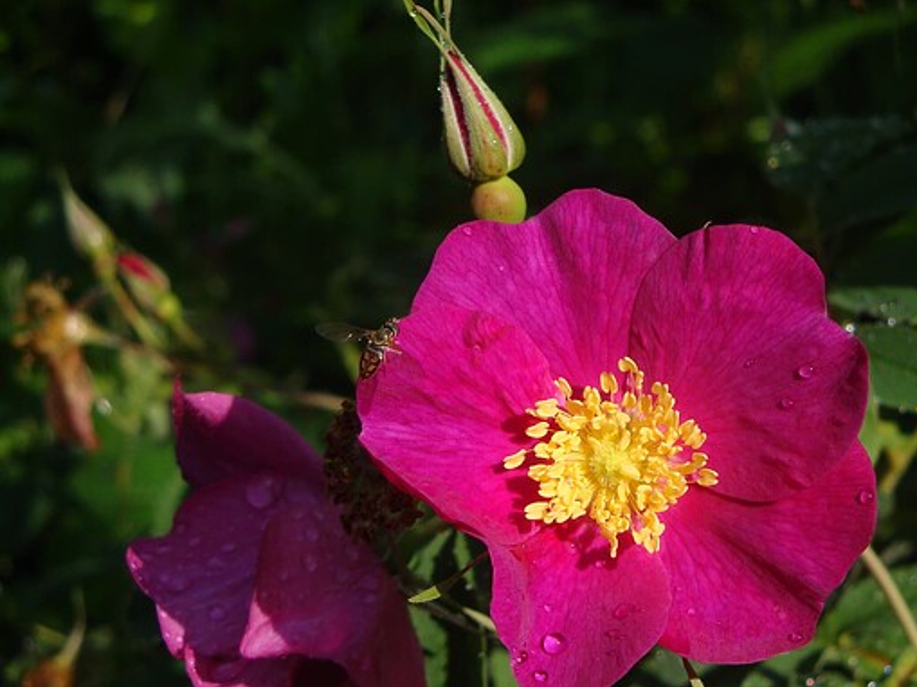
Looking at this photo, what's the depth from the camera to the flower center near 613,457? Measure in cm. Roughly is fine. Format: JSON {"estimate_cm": 20}
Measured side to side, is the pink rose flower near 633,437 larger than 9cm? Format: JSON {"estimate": false}
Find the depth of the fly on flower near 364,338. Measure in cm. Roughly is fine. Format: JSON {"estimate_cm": 19}
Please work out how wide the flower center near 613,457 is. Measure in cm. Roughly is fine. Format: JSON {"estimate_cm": 2}
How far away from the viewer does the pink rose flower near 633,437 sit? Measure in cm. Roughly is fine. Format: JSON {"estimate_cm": 20}
